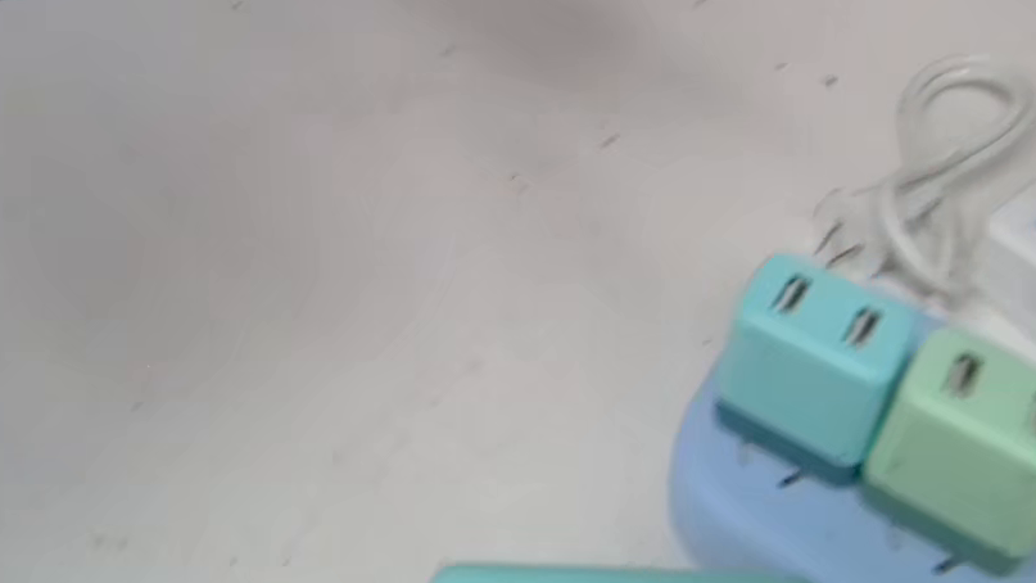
Q1. Does dragging the teal plug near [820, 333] rightward take it away from the middle of the image?
A1. Yes.

Q2. Could the gripper sweep through the whole left half of the photo and hit the teal plug?
A2. No.

